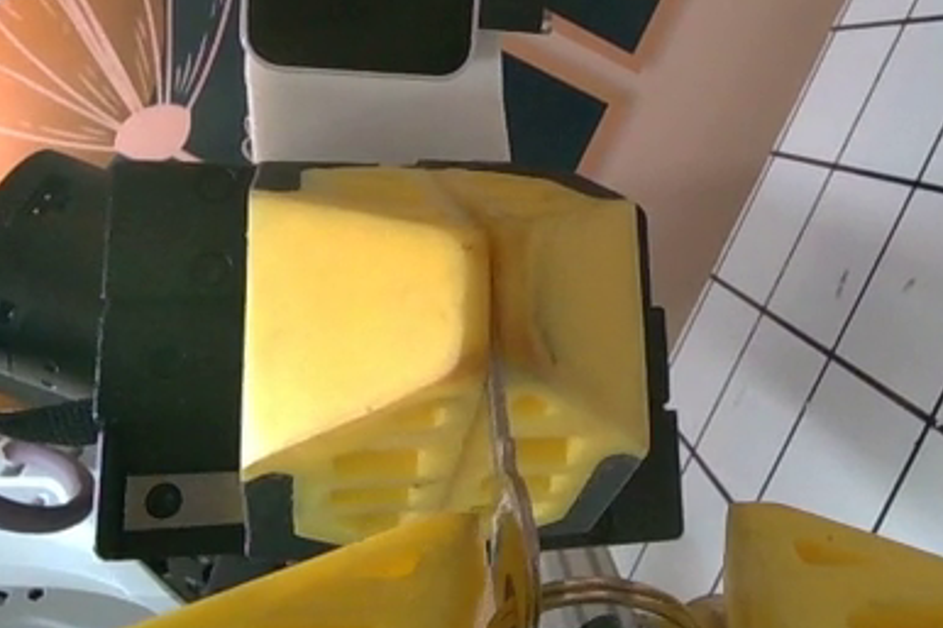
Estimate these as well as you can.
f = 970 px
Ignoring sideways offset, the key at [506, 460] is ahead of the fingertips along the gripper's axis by 0.01 metres.
